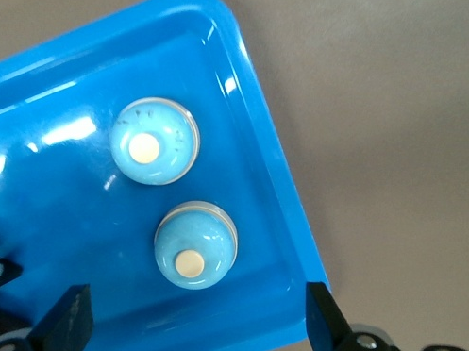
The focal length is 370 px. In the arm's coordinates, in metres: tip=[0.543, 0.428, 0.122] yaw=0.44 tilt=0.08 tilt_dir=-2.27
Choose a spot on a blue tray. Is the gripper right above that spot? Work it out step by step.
Blue tray: pixel (15, 160)
Going straight down, the gripper lands at: (215, 220)
Offset right in the picture ≈ -0.159 m
Offset up in the picture ≈ 0.040 m
Picture right, in the arm's axes = (cos(yaw), sin(yaw)) = (cos(0.44), sin(0.44)) = (0.905, 0.426)
Picture up, in the arm's axes = (-sin(yaw), cos(yaw)) = (-0.426, 0.905)
Move = offset right × picture right + offset up × picture up = -0.159 × (0.905, 0.426) + 0.040 × (-0.426, 0.905) = (-0.161, -0.032) m
Target = tip + move = (0.543, 0.428) + (-0.161, -0.032) = (0.382, 0.396) m
Length of the move = √((-0.161)² + (-0.032)²) = 0.164 m
Lined up (within 0.02 m)? 0.164 ≥ 0.02, so no
